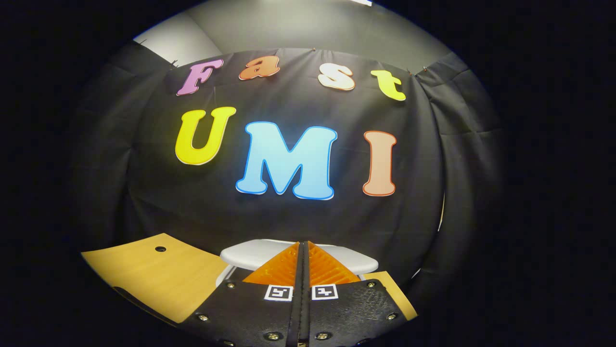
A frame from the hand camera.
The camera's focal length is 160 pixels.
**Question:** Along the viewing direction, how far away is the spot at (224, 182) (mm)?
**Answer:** Around 531 mm.

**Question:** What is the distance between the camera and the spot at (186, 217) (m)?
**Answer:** Around 0.51 m.

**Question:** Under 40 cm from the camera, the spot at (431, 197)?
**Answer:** No.

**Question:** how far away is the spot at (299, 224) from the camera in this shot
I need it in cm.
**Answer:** Around 54 cm.

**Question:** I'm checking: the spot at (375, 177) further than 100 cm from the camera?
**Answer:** No.

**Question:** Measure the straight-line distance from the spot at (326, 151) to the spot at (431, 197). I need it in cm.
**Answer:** Around 57 cm.

